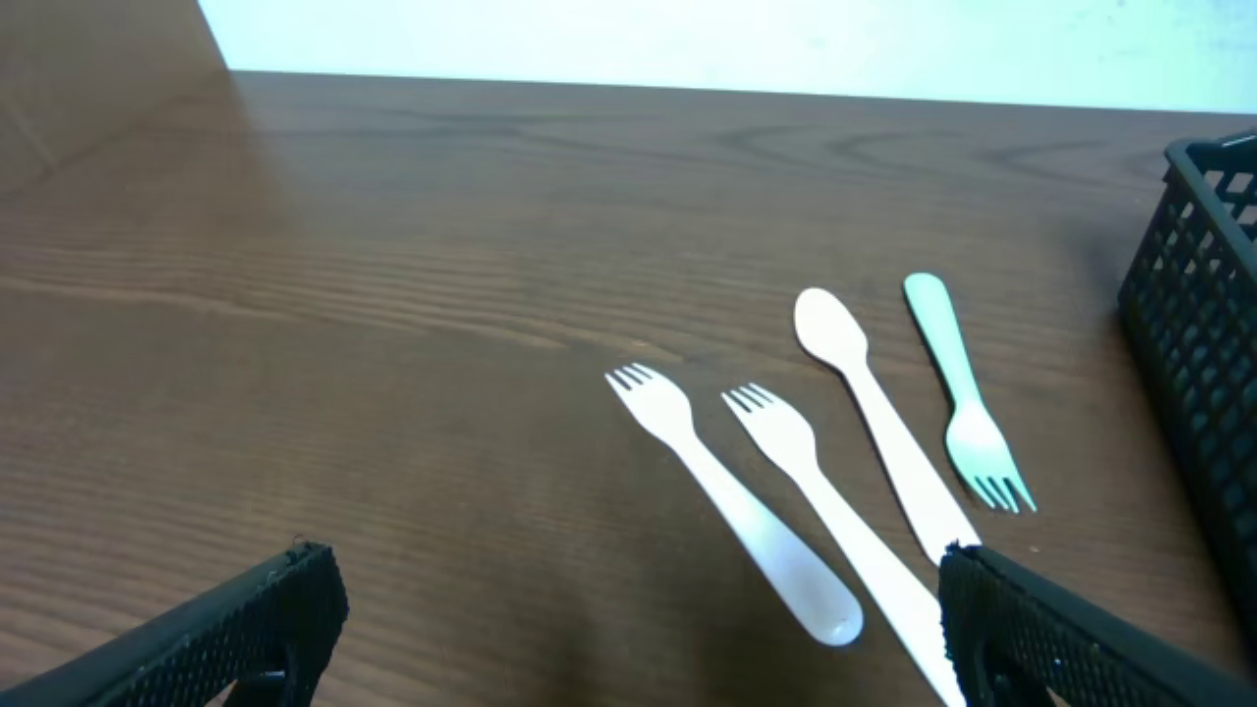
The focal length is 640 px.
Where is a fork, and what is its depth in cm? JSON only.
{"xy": [814, 592], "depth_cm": 23.5}
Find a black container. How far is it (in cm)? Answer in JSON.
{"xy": [1189, 287], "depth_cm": 27.8}
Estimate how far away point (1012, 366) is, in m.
0.316
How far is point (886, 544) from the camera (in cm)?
24.9
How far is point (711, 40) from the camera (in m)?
0.545
